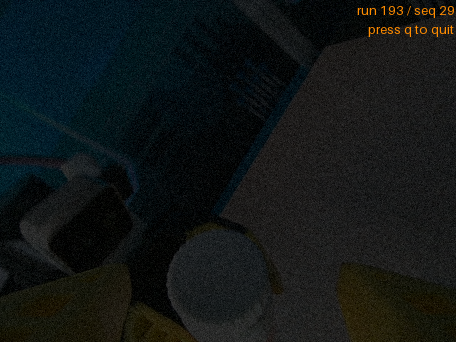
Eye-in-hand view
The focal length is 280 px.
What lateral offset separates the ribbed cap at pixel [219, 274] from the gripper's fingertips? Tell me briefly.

Roughly 0.005m to the left for the ribbed cap at pixel [219, 274].

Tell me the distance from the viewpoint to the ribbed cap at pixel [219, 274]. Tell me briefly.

Roughly 0.110m.

